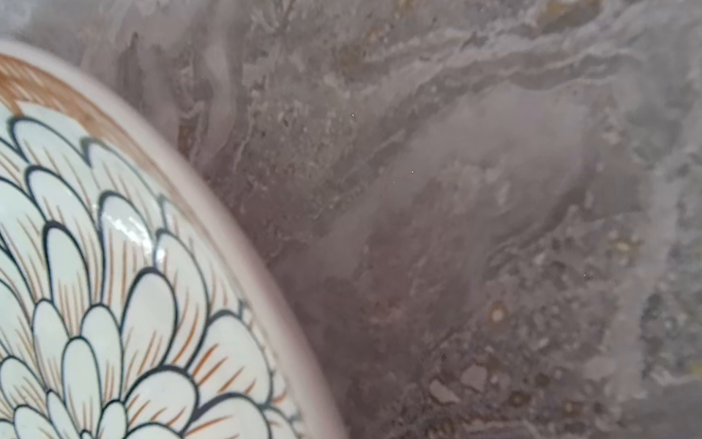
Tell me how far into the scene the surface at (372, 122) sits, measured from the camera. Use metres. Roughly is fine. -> 0.10 m
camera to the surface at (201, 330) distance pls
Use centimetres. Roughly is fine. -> 11 cm
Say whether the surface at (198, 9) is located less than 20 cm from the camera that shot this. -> yes
